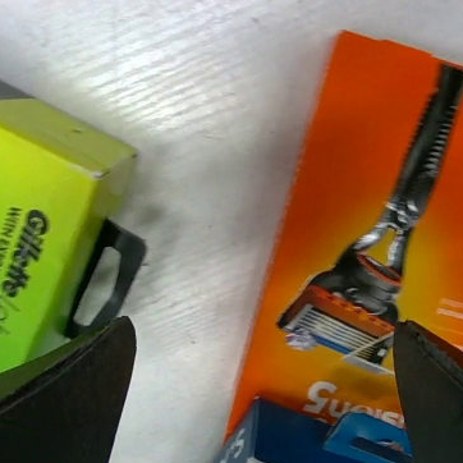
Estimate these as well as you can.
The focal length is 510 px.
### Suppose the planner flips the frame vertically. Which side, right or left, holds the orange pack?
right

### Which way, right or left, would I slide the gripper in a photo edit to move it away from the orange pack?
left

